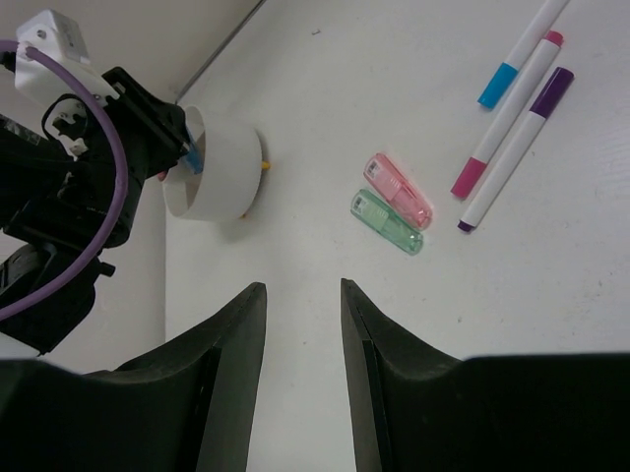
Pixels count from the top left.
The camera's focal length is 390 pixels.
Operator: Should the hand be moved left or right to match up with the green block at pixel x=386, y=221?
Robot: right
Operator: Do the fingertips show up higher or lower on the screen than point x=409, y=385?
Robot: higher
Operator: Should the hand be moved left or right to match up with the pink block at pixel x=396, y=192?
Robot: right
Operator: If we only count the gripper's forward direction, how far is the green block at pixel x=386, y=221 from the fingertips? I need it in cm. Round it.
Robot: 15 cm
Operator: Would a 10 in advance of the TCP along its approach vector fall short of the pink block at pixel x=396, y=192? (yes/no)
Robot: no
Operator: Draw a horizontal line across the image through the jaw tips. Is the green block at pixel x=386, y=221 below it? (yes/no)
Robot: no
